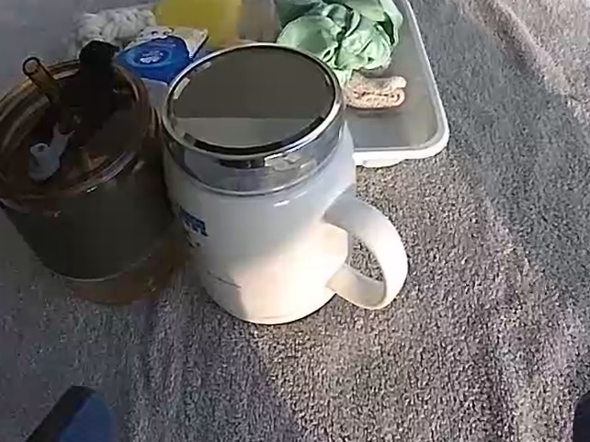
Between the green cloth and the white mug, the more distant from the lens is the green cloth.
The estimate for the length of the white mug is 13 cm.
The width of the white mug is 8 cm.
